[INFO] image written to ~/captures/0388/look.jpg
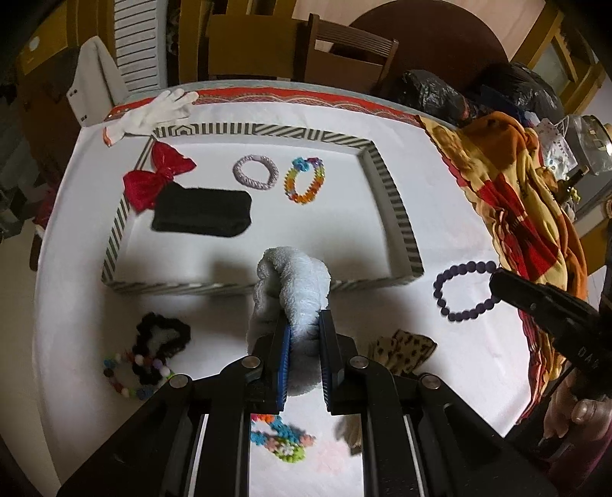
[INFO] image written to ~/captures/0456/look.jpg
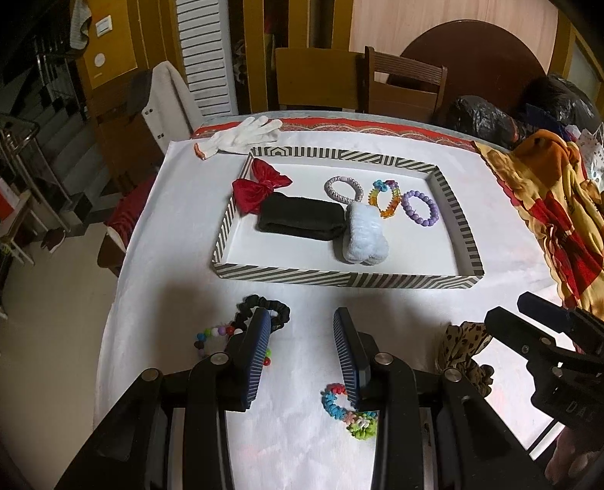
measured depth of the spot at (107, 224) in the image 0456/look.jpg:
737 millimetres.
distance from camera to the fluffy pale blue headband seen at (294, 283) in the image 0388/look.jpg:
117 millimetres.
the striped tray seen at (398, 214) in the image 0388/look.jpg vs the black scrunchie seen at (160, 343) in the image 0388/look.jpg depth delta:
108 millimetres.
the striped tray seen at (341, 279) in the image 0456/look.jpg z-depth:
245 millimetres.
